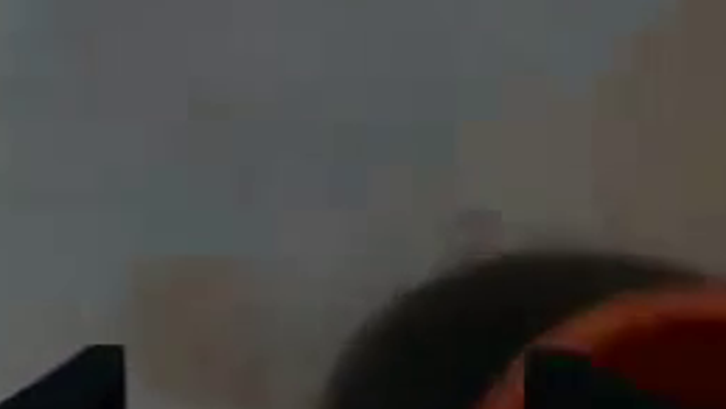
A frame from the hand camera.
The distance between the lens and pixel (x=606, y=71) is twenty-nine centimetres.
Pixel (x=483, y=203) lies at roughly twenty-seven centimetres from the camera.
Between pixel (x=65, y=326) and pixel (x=676, y=217), the one more in the foreground is pixel (x=65, y=326).
Along the camera's viewing axis, pixel (x=377, y=49) is twenty-seven centimetres out.
The distance from the camera to pixel (x=228, y=208) is twenty-five centimetres.
The real-world distance between pixel (x=676, y=217) and pixel (x=606, y=71) is approximately five centimetres.
The real-world distance between pixel (x=65, y=326) and pixel (x=377, y=49) is approximately twelve centimetres.
